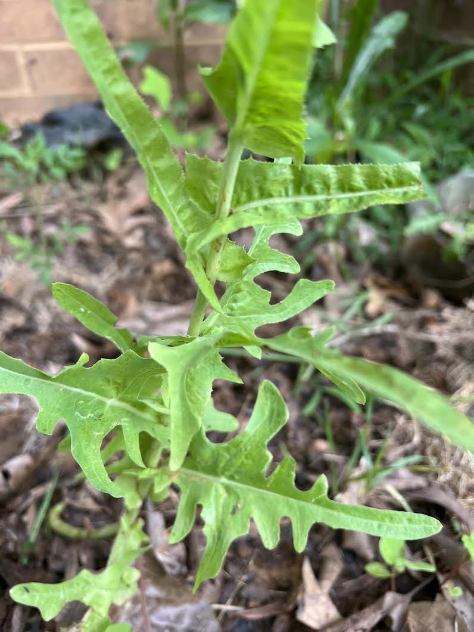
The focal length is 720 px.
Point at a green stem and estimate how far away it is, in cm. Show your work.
Position in the image: (218, 215)
Endpoints: (195, 335), (239, 136)
Span in pixels = √((239 − 195)² + (335 − 136)²) = 204 px
Actual span ≈ 9.6 cm
Distance from the camera = focal length × actual span / span in pixels = 720 × 9.6 / 204 = 33.9 cm
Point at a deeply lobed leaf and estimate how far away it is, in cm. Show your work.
Position in the image: (263, 495)
Endpoints: (161, 472), (439, 527)
Span in pixels = √((439 − 161)² + (527 − 472)²) = 283 px
Actual span ≈ 15.9 cm
Distance from the camera = focal length × actual span / span in pixels = 720 × 15.9 / 283 = 40.5 cm
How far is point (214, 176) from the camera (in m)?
0.34
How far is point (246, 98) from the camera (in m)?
0.31
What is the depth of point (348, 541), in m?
0.48
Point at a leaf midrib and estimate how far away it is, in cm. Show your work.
Position in the image: (275, 494)
Endpoints: (171, 472), (421, 526)
Span in pixels = √((421 − 171)² + (526 − 472)²) = 256 px
Actual span ≈ 13.9 cm
Distance from the camera = focal length × actual span / span in pixels = 720 × 13.9 / 256 = 39.1 cm
